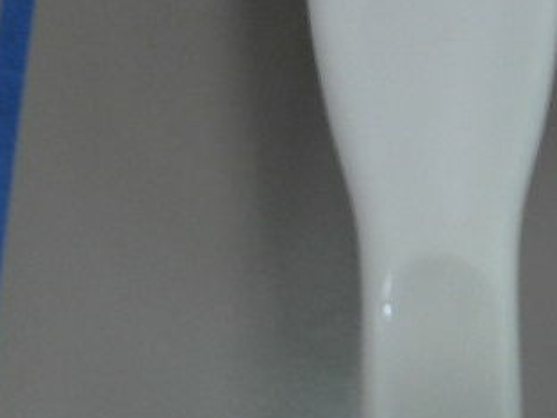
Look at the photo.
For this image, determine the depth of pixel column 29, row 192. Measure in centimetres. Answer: That's 26.5 cm.
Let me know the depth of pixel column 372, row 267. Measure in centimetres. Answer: It's roughly 14.6 cm from the lens.
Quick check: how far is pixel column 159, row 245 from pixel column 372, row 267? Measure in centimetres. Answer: About 12.8 cm, straight-line.
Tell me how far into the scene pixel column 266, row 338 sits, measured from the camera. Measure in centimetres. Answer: Roughly 26.5 cm from the viewpoint.
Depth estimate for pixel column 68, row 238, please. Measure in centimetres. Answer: Depth: 26.6 cm.
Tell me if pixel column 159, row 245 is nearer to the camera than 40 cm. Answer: yep
